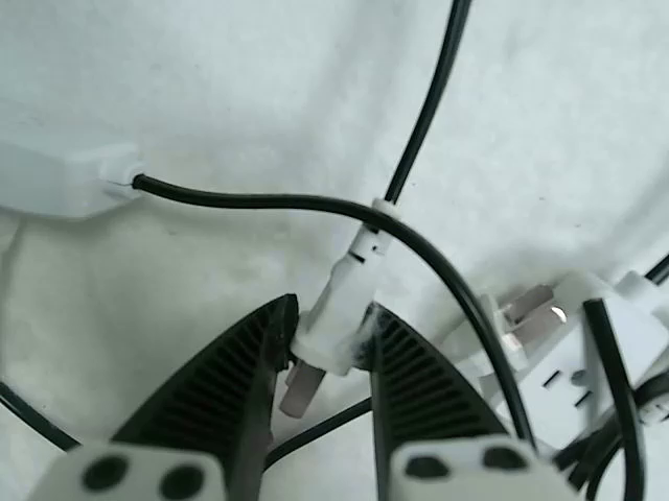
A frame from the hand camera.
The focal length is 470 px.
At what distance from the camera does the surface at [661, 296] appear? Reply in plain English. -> Close to 0.136 meters.
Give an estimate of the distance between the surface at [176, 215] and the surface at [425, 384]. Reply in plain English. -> Roughly 0.100 meters in a straight line.
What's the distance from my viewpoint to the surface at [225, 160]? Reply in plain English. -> Approximately 0.146 meters.
